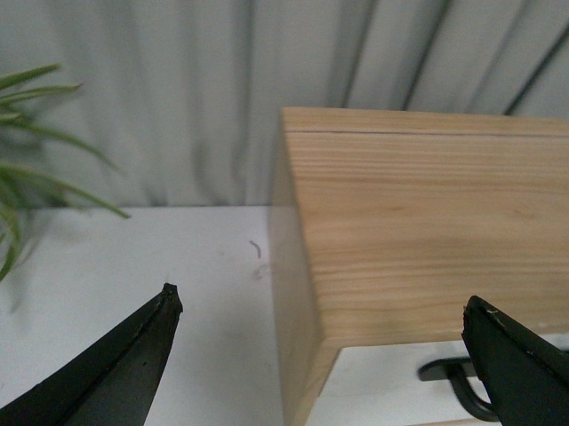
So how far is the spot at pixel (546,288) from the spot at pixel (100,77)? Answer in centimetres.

45.0 centimetres.

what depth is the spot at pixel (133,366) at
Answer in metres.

0.077 metres.

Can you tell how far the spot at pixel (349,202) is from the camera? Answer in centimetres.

27.0 centimetres.

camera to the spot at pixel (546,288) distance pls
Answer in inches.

8.9 inches.

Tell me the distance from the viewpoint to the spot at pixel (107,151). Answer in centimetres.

45.3 centimetres.

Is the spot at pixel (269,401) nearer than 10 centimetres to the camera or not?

No.

